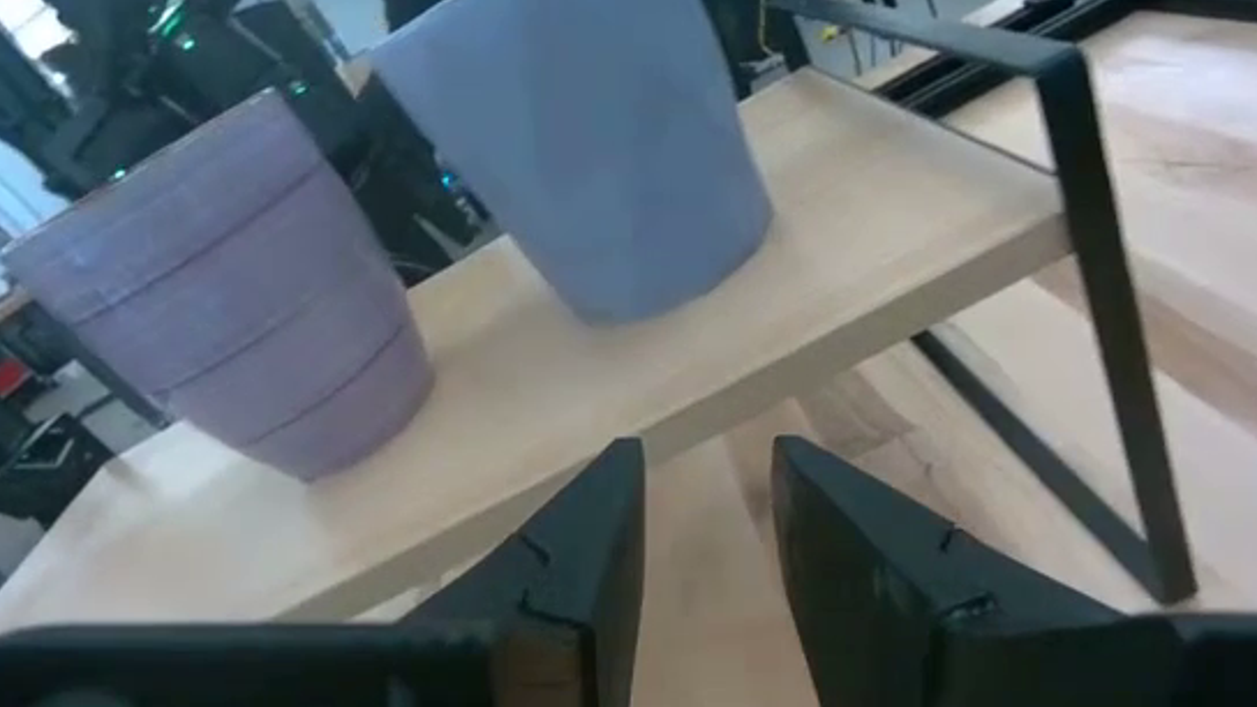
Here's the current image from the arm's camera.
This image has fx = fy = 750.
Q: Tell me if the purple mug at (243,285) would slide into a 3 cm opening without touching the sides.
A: no
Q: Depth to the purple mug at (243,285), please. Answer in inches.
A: approximately 7.9 in
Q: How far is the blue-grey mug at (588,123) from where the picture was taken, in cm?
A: approximately 18.5 cm
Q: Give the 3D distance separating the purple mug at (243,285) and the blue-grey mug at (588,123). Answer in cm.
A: approximately 10.3 cm
